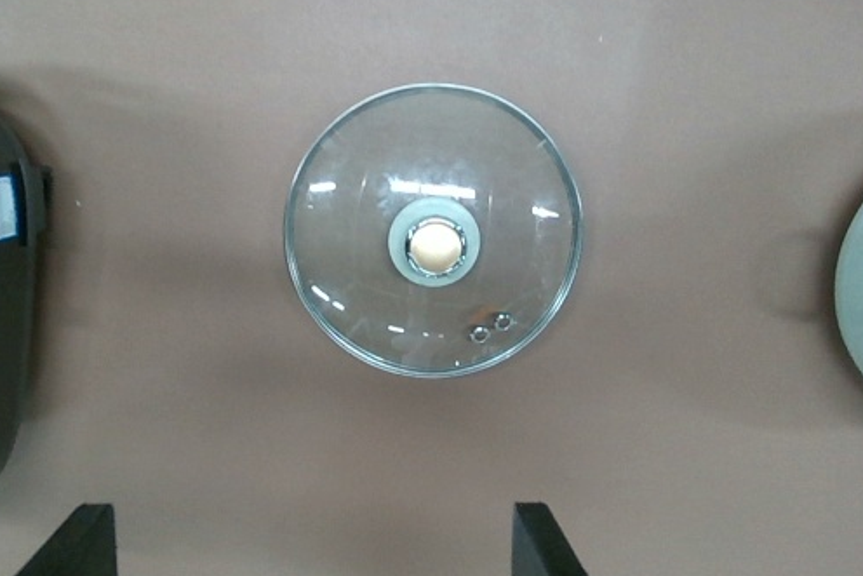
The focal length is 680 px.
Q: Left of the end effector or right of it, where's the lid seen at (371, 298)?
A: Right.
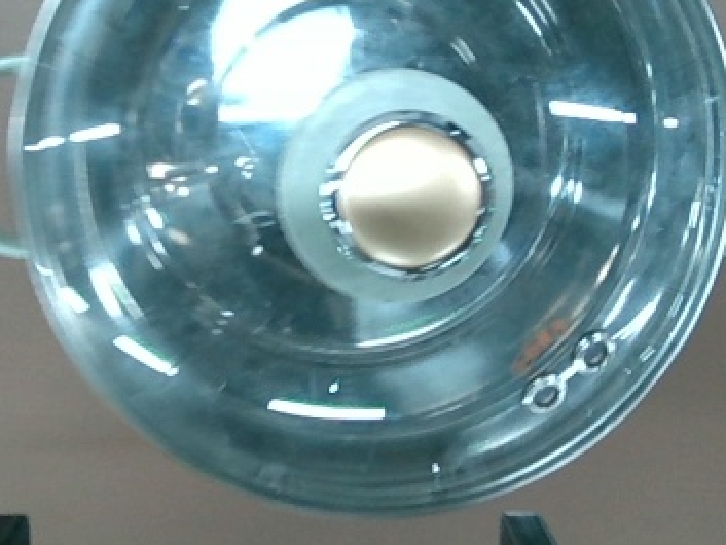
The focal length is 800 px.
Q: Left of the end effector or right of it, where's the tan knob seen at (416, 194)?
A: Right.
